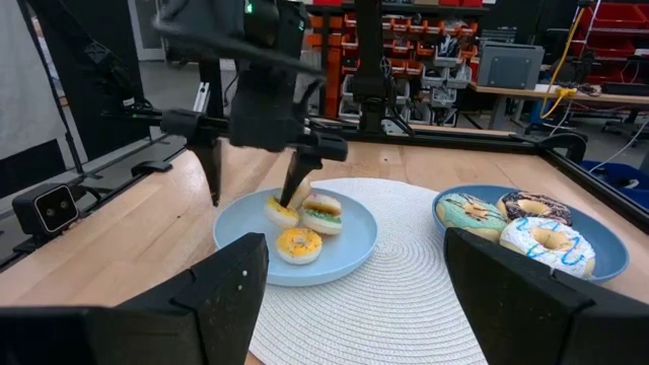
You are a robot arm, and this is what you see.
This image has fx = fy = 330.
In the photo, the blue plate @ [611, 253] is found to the right of the gripper.
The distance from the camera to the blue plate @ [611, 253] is 0.34 metres.
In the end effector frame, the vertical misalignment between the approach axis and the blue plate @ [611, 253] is 0.13 metres down.
